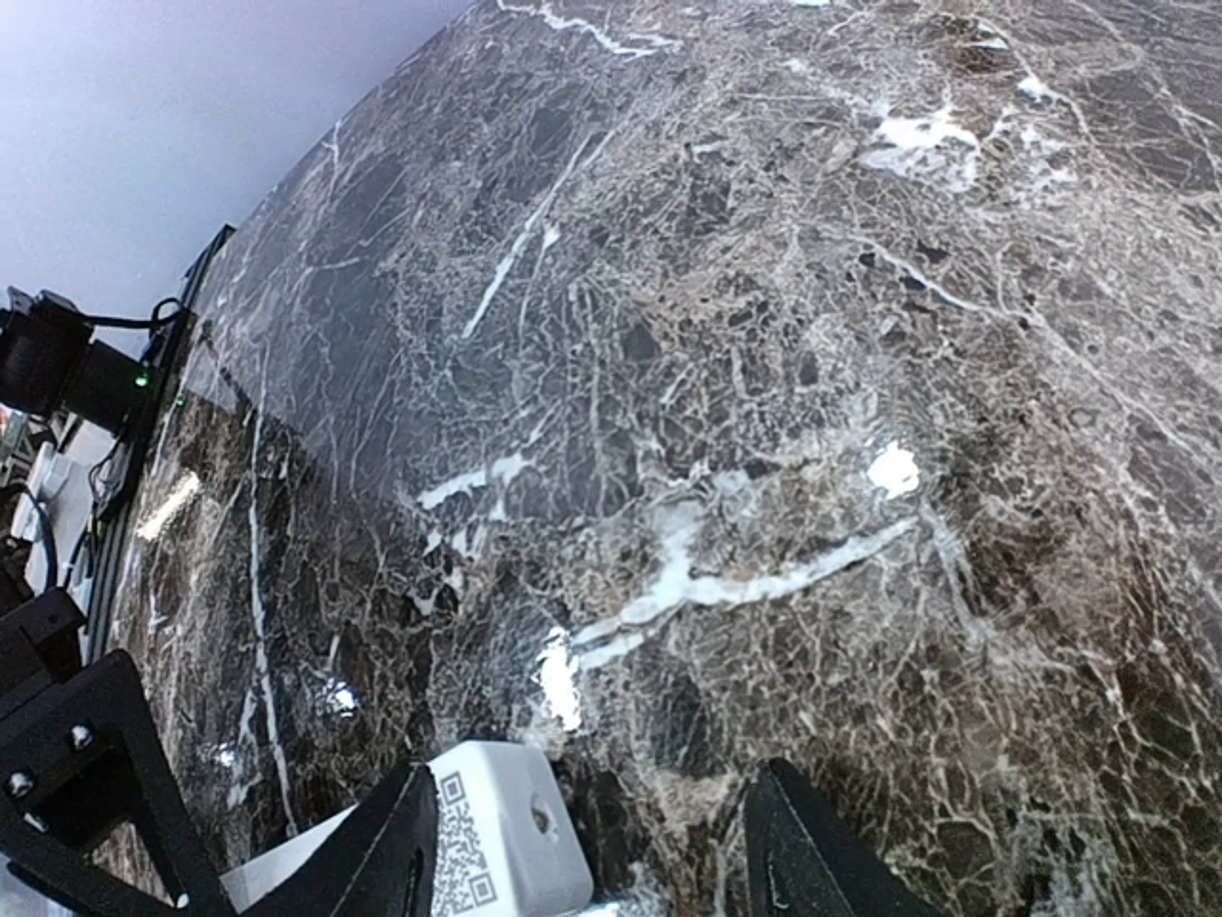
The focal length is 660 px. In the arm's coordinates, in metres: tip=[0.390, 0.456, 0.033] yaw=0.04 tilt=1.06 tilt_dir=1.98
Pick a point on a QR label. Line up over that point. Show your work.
QR label: at (464, 887)
Spot straight below the gripper: (654, 791)
Gap right in the image ≈ -0.027 m
Gap up in the image ≈ -0.018 m
Image right, in the arm's axes = (cos(yaw), sin(yaw)) = (cos(0.04), sin(0.04)) = (0.999, 0.040)
Image up, in the arm's axes = (-sin(yaw), cos(yaw)) = (-0.040, 0.999)
Move = gap right × image right + gap up × image up = -0.027 × (0.999, 0.040) + (-0.018) × (-0.040, 0.999) = (-0.026, -0.019) m
Goal = tip + move = (0.390, 0.456) + (-0.026, -0.019) = (0.364, 0.437) m
Distance to move = √((-0.026)² + (-0.019)²) = 0.032 m
Lined up before the move (within 0.02 m)? 0.032 ≥ 0.02, so no
